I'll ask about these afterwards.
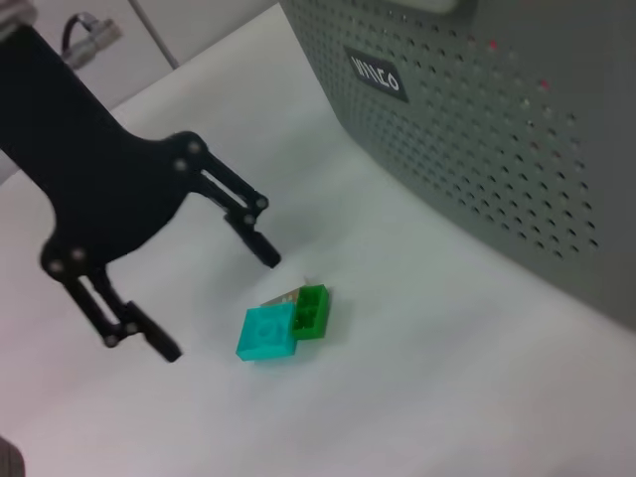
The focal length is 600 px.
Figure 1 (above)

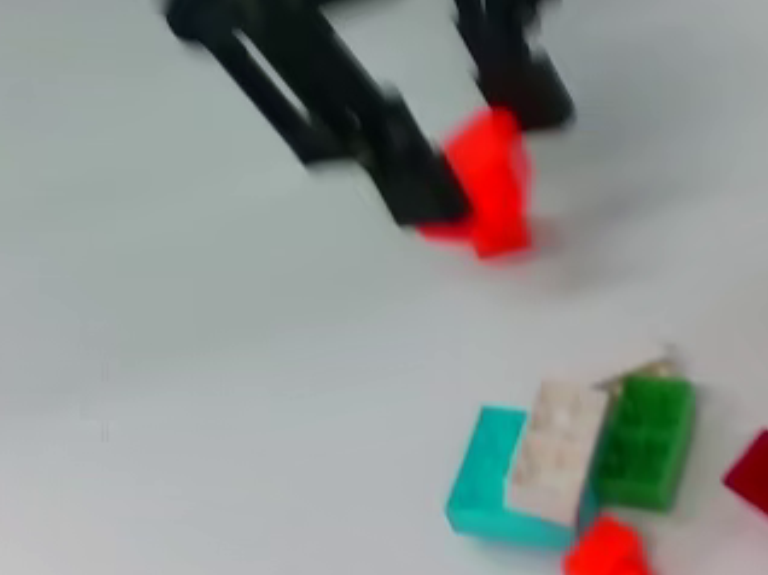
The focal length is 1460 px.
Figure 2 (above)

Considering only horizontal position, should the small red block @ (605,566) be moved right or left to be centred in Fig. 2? Left.
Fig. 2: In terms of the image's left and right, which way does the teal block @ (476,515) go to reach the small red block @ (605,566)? Right.
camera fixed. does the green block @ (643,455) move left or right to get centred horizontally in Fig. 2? Left.
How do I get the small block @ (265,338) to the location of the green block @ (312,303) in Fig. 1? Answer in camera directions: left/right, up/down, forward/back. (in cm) 2.6 centimetres right, 1.9 centimetres up and 0.9 centimetres forward.
